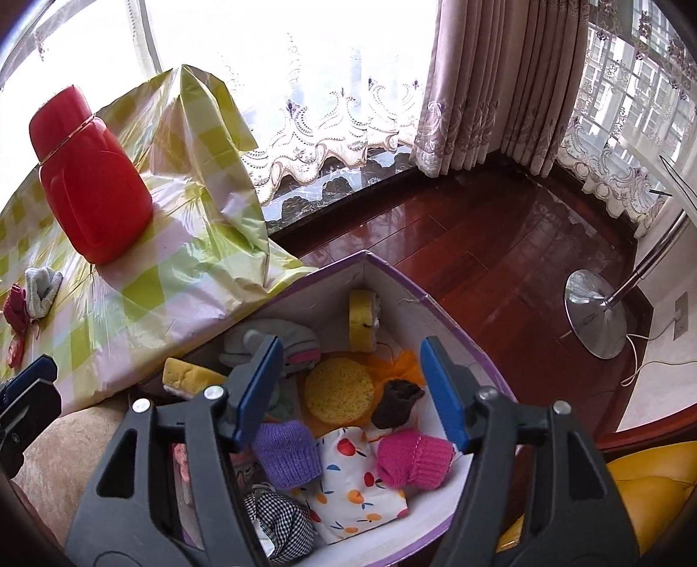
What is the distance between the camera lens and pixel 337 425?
0.826 ft

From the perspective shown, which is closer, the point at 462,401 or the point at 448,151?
the point at 462,401

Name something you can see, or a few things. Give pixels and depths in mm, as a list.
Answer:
- box (394, 279): 255 mm
- brown sock (397, 404): 223 mm

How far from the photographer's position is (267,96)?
64.0 centimetres

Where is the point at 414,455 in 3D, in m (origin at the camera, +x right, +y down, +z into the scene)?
(0.057, 0.170, 0.199)

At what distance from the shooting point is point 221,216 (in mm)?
257

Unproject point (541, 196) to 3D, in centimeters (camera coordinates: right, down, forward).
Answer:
(110.9, -43.6, 123.6)

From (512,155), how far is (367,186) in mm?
903

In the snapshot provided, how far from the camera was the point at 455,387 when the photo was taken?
0.078 m

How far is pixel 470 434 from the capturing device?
6.1 cm

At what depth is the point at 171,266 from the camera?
0.231 metres

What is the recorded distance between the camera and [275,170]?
88.8 cm

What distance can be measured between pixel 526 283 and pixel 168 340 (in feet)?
3.695

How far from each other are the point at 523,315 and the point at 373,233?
0.669m

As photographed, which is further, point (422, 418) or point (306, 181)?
point (306, 181)

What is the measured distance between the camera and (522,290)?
892mm

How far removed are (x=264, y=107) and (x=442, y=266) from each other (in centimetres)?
82.0

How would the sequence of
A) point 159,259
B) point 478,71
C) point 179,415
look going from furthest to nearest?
point 478,71, point 159,259, point 179,415
